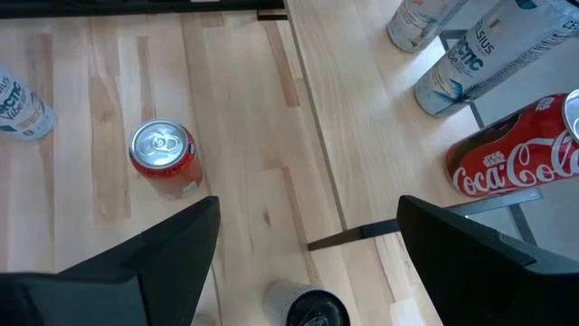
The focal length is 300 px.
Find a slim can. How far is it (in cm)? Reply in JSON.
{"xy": [526, 26], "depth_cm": 21.5}
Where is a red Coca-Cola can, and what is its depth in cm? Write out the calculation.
Pixel: (519, 155)
Opposite edges: (509, 116), (526, 187)
Size in the image = √((526 − 509)² + (187 − 116)²) = 73 px
Real size ≈ 6.1 cm
Distance = focal length × real size ÷ size in the image = 300 × 6.1 ÷ 73 = 25.1 cm
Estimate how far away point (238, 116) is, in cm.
45.1
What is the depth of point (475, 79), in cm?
26.8
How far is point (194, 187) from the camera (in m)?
0.382
